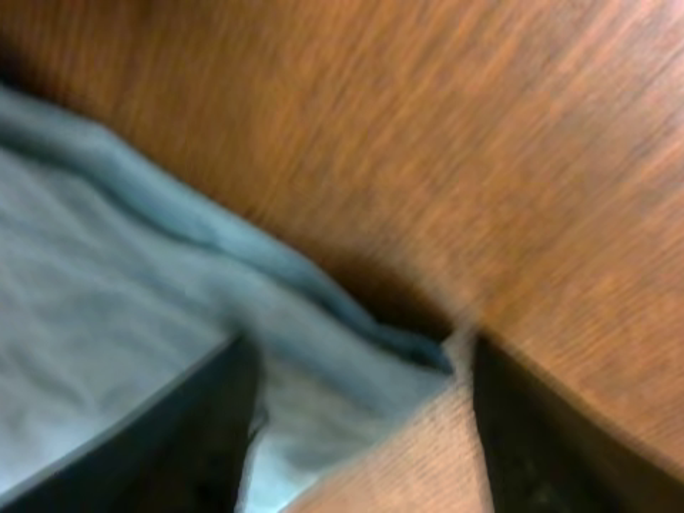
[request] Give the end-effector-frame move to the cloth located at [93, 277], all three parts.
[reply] 5.0 cm left, 3.2 cm up and 0.4 cm forward from the fingertips.
